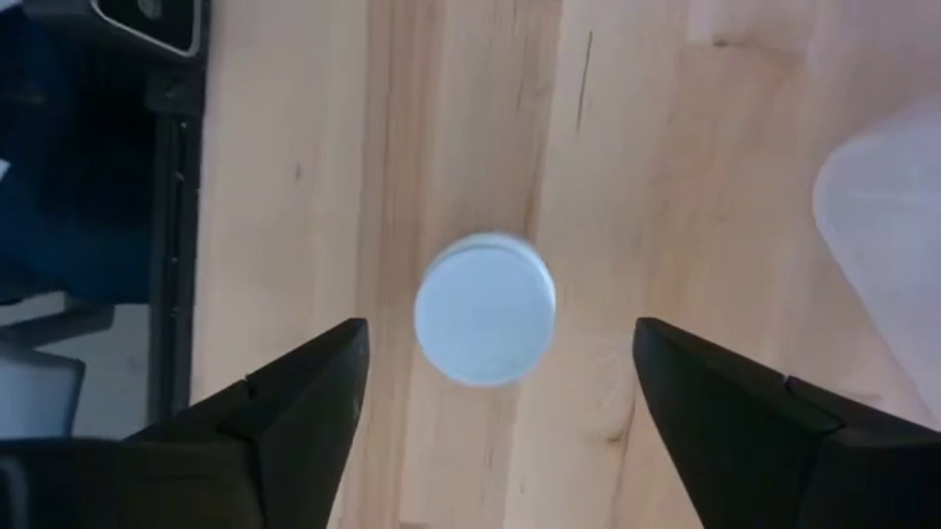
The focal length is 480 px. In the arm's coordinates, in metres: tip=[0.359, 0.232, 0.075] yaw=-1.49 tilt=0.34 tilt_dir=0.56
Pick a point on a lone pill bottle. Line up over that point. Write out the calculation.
Lone pill bottle: at (485, 310)
Spot straight below the gripper: (518, 334)
Gap right in the image ≈ -0.009 m
Gap up in the image ≈ 0.006 m
Image right, in the arm's axes = (cos(yaw), sin(yaw)) = (cos(-1.49), sin(-1.49)) = (0.081, -0.997)
Image up, in the arm's axes = (-sin(yaw), cos(yaw)) = (0.997, 0.081)
Move = gap right * image right + gap up * image up = -0.009 * (0.081, -0.997) + 0.006 * (0.997, 0.081) = (0.005, 0.009) m
Goal = tip + move = (0.359, 0.232) + (0.005, 0.009) = (0.364, 0.241) m
Distance to move = sqrt(0.005^2 + 0.009^2) = 0.010 m
Lined up already (within 0.02 m)? 0.010 < 0.02, so yes
